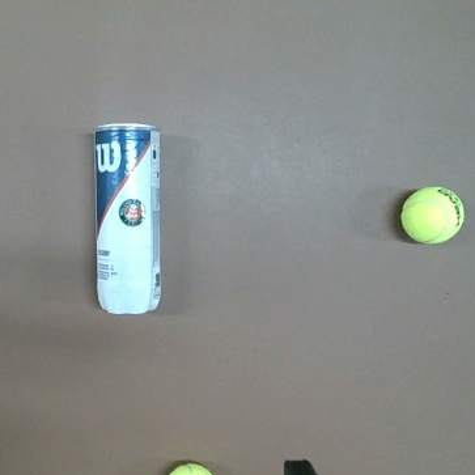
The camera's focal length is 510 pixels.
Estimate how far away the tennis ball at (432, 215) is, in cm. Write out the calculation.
Actual size ≈ 6.3 cm
Edge pixels: (432, 187), (432, 242)
Apparent size = 242 − 187 = 55 px
Distance from the camera = focal length × actual size / apparent size = 510 × 6.3 / 55 = 58.4 cm
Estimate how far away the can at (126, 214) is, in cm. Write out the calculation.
Actual size ≈ 20.8 cm
Edge pixels: (126, 123), (128, 313)
Apparent size = √((128 − 126)² + (313 − 123)²) = 190 px
Distance from the camera = focal length × actual size / apparent size = 510 × 20.8 / 190 = 55.8 cm
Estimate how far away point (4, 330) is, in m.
0.648
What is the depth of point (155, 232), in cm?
57.5
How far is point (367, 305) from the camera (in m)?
0.649
